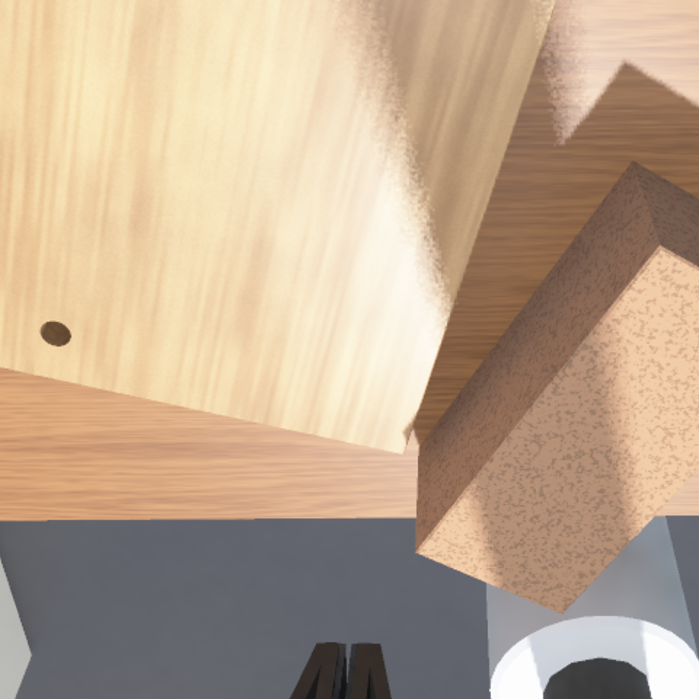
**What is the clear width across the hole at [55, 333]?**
Roughly 0.4 in

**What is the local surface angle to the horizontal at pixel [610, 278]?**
Roughly 90 degrees

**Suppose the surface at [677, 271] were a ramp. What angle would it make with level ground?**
Roughly 0 degrees

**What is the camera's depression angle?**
Roughly 55 degrees

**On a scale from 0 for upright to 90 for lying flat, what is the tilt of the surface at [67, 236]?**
Roughly 90 degrees

